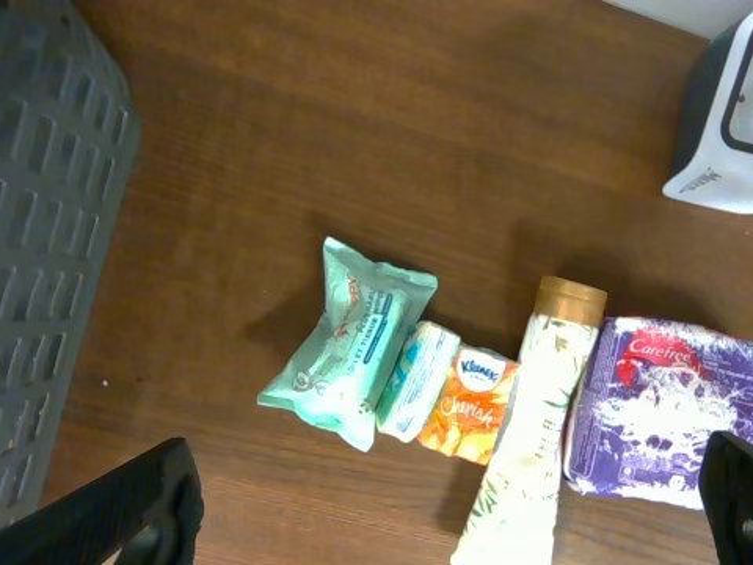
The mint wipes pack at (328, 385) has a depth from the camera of 31.9 cm.
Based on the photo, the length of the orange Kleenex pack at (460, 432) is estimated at 7.4 cm.
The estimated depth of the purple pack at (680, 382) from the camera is 33.5 cm.
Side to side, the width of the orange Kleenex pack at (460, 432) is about 4.6 cm.
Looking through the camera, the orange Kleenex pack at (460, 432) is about 34.6 cm away.
